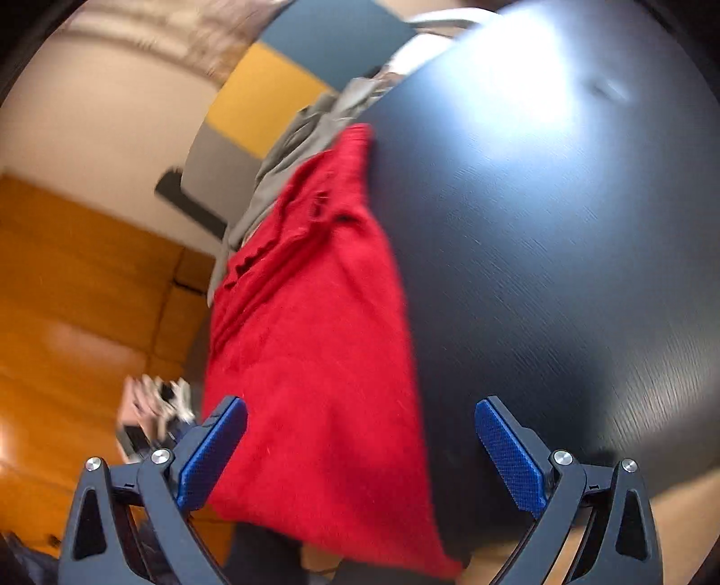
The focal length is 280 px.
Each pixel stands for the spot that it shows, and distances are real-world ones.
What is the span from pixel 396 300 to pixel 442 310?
3.6 centimetres

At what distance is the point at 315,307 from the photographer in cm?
24.3

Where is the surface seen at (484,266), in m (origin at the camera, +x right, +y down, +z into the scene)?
(0.076, -0.029, 0.155)

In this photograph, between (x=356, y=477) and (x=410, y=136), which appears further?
(x=410, y=136)

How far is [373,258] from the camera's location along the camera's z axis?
21.0 centimetres

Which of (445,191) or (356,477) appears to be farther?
(445,191)

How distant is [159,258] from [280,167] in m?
1.075

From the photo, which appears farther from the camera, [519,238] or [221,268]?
[221,268]

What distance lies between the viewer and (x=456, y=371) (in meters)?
0.148

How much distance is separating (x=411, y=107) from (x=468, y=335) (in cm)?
29.8

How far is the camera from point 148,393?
1.950 feet

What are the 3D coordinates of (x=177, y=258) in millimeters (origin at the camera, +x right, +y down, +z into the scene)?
(-1124, -341, 1412)

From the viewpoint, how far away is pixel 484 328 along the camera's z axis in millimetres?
144

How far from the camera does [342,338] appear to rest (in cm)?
20.9

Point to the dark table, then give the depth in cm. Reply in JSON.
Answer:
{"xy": [563, 252], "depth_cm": 11.7}

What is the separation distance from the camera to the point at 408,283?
0.195m

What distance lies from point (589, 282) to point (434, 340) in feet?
0.324

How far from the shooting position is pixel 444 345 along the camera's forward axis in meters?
0.160
